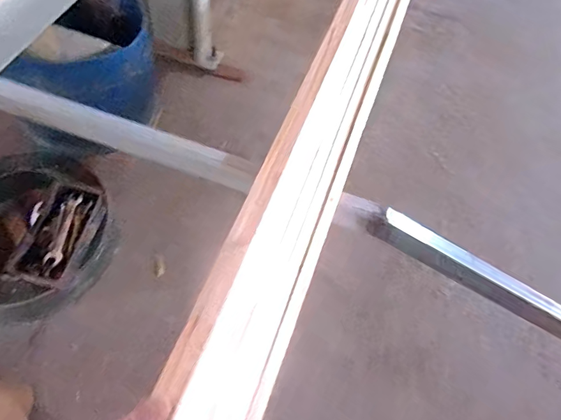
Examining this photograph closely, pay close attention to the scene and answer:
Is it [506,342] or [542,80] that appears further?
[542,80]

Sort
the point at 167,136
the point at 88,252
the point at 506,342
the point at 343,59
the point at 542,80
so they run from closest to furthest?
the point at 343,59
the point at 167,136
the point at 88,252
the point at 506,342
the point at 542,80

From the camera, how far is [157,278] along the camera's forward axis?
4.664 ft

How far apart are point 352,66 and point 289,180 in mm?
262

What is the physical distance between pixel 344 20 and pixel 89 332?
3.786ft

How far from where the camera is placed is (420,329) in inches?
57.33

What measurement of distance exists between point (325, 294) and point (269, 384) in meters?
1.08

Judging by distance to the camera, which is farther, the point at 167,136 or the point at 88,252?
the point at 88,252

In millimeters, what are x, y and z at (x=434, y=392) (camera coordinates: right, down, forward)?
(487, 577, 1364)

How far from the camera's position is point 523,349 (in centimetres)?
140.1

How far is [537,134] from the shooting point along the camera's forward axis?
193.7 centimetres

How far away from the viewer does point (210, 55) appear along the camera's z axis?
1.81 metres

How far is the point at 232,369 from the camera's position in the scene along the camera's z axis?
0.42 meters

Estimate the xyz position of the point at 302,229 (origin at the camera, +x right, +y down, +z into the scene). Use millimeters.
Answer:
(27, 24, 528)

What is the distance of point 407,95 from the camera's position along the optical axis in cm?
206.4

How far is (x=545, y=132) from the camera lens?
6.351 feet

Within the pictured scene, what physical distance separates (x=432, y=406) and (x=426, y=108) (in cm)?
128.5

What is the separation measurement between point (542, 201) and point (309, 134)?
1.57m

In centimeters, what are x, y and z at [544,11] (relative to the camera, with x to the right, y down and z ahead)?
(133.2, -100.7, 215.8)

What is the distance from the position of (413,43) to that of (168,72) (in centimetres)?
122.1

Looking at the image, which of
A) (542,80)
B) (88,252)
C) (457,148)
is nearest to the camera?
(88,252)

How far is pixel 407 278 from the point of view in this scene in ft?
4.97

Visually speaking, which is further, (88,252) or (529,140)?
(529,140)
